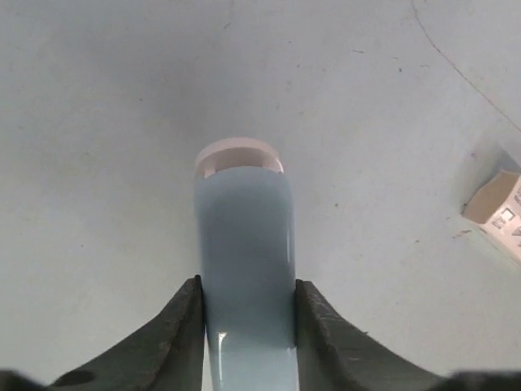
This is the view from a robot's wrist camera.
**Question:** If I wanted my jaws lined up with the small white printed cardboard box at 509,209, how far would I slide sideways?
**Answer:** right: 121 mm

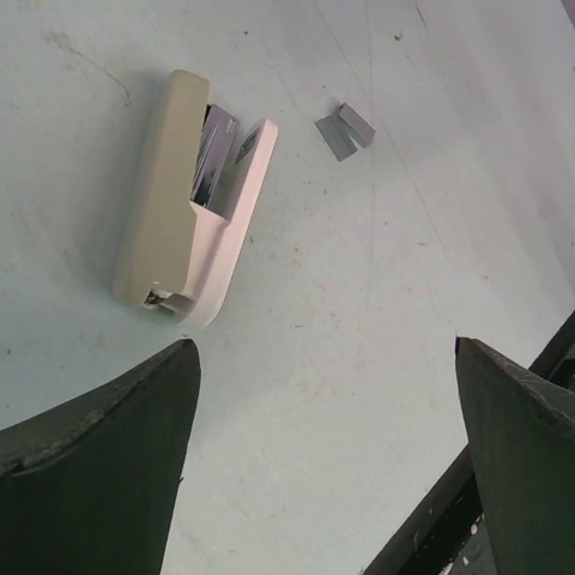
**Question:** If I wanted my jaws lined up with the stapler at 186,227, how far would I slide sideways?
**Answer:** left: 53 mm

